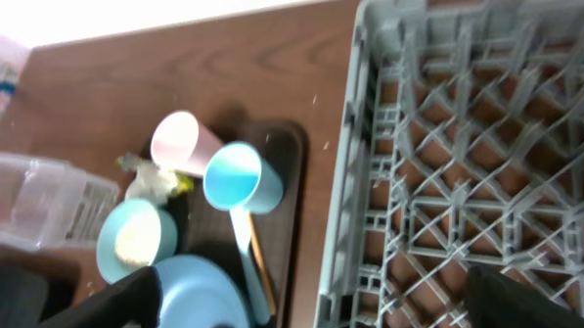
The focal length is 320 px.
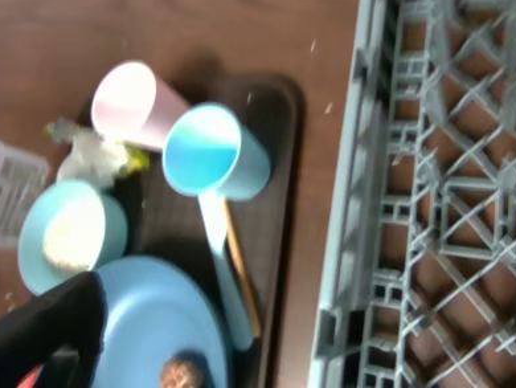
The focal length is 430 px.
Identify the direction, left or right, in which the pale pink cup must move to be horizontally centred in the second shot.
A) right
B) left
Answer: A) right
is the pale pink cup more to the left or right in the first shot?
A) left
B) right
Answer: A) left
